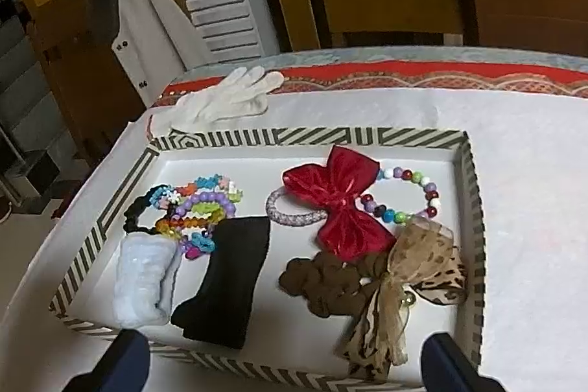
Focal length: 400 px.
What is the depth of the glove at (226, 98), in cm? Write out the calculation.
Real size ≈ 20.0 cm
Edges: (145, 129), (284, 77)
Size in the image = √((284 - 145)² + (129 - 77)²) = 148 px
Distance from the camera = focal length · real size / size in the image = 400 · 20.0 / 148 = 54.1 cm
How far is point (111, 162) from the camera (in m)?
0.493
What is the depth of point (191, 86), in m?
0.578
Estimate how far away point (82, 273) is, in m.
0.334
